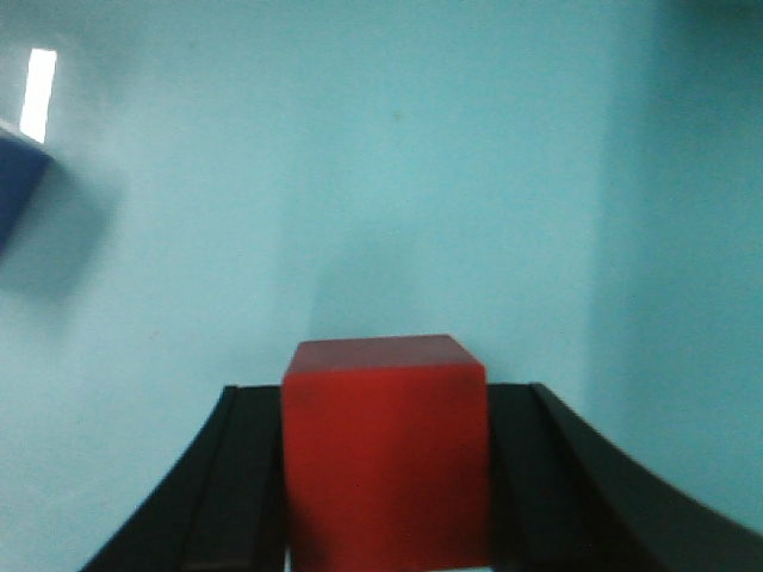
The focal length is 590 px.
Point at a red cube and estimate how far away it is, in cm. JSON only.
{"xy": [385, 414], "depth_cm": 9.6}
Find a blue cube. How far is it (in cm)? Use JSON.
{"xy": [25, 161], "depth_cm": 13.7}
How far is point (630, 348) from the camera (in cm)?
15.9
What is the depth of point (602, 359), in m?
0.158
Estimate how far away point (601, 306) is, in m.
0.158
